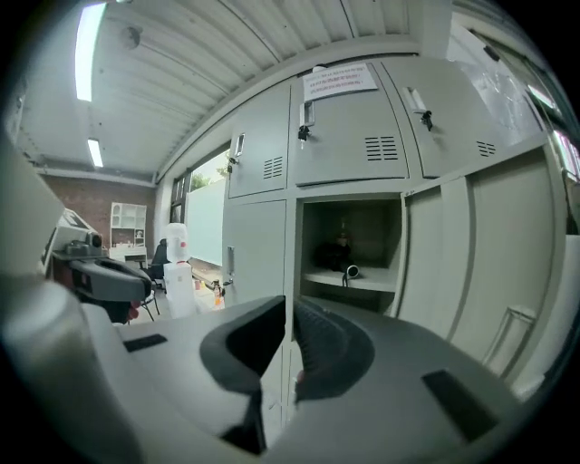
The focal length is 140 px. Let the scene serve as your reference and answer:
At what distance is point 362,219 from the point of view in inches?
23.73

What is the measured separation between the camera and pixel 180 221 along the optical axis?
8.293 feet

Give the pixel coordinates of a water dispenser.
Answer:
(178, 267)

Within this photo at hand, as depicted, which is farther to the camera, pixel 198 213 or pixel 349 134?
pixel 198 213

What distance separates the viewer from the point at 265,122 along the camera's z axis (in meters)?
0.412

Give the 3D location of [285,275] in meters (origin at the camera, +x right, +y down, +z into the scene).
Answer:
(-0.010, 0.125, 0.359)

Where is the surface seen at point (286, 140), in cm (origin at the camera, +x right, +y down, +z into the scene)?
(-0.9, -26.9, 36.7)

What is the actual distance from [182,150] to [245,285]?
285.5 centimetres

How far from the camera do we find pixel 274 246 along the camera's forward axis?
380 mm

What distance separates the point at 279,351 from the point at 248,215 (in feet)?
1.523

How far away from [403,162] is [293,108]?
366 millimetres

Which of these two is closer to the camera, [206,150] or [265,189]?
[265,189]

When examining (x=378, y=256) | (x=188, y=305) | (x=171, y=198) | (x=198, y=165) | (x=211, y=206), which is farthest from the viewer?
(x=171, y=198)

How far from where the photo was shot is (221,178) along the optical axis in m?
1.928

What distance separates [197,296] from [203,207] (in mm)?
1413

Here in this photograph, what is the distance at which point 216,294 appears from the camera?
1.587 meters

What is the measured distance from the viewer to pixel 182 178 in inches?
103.46

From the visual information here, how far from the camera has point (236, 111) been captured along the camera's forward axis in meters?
1.262
